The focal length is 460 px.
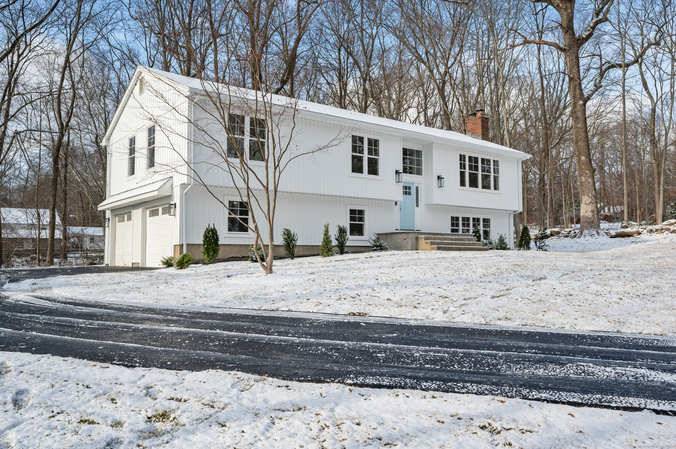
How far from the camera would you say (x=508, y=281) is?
30.0 ft

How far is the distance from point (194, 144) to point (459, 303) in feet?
32.4

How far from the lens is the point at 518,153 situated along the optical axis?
21859mm

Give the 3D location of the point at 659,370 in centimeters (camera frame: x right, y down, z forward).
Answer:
(275, 125, 396)

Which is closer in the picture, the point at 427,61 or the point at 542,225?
the point at 427,61

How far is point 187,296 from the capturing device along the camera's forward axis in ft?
27.8

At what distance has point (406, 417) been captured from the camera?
2736 millimetres

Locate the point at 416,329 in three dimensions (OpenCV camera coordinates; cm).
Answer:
(97, 131, 573)

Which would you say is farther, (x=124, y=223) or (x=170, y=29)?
(x=170, y=29)

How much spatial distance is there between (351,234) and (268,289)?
29.3 feet

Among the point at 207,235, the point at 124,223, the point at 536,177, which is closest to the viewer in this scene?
the point at 207,235

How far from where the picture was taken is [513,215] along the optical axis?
2403cm

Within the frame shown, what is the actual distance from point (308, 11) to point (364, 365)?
14.5m

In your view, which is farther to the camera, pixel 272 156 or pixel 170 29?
pixel 170 29

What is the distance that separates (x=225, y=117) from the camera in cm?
1436

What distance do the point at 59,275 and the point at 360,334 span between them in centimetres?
1098

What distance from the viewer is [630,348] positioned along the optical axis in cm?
487

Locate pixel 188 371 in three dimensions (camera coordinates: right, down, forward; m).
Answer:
(-1.17, 1.16, 3.63)

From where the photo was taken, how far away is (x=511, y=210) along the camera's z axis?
22.1m

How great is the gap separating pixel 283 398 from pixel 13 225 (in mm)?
45038

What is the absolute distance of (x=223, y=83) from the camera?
10875 mm

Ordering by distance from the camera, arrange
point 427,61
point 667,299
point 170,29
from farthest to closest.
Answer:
point 427,61
point 170,29
point 667,299

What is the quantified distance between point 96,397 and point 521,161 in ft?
74.7
